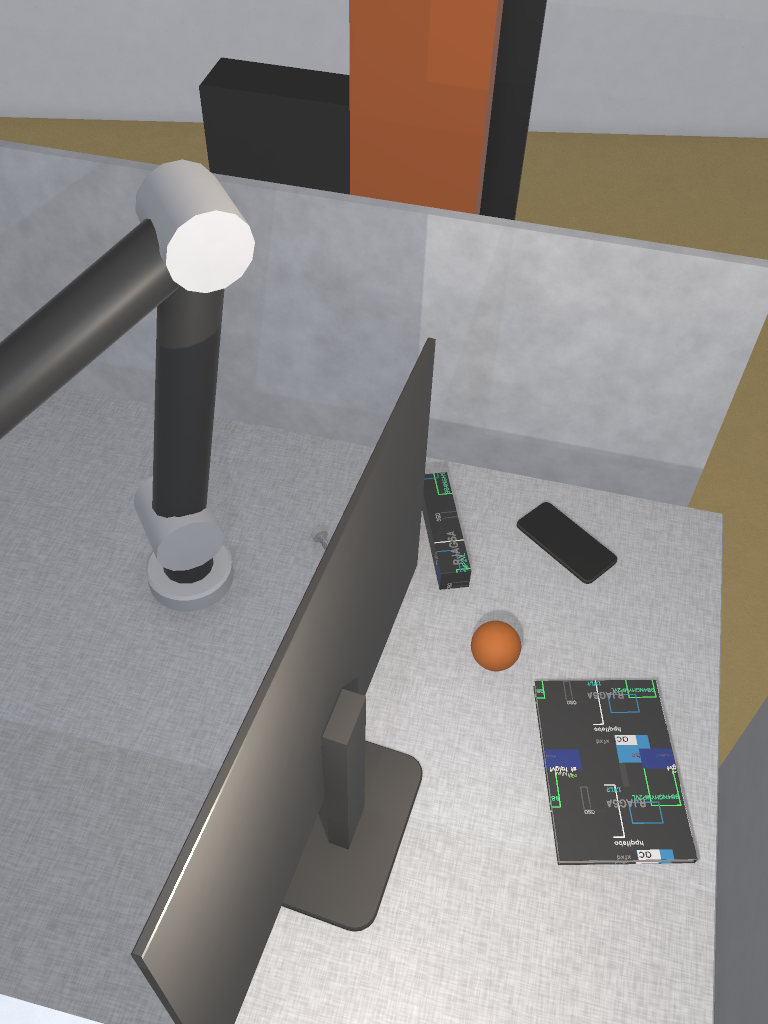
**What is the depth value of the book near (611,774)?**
1.18 meters

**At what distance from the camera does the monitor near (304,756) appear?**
0.86 meters

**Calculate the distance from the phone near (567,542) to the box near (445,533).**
0.19 meters

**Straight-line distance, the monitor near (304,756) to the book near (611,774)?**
0.48 meters

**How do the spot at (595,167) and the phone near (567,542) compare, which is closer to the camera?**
the phone near (567,542)

